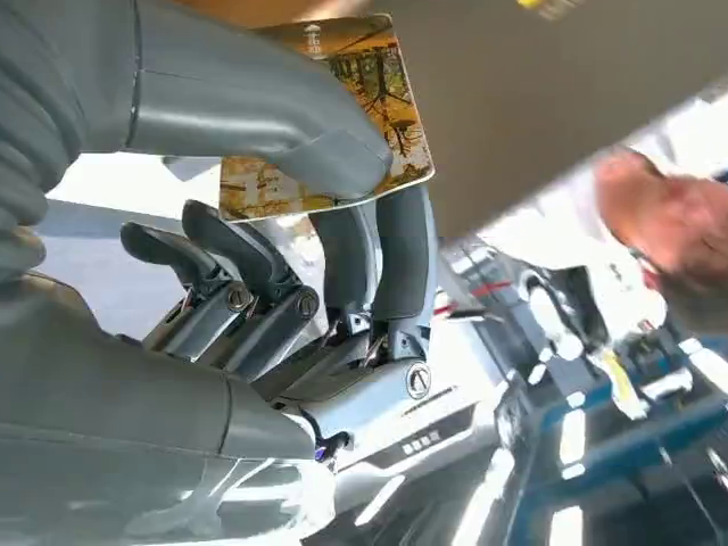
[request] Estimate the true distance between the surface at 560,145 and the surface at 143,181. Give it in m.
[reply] around 0.419m
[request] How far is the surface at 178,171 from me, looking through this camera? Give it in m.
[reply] around 0.515m
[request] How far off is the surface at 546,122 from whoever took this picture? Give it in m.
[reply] around 0.332m
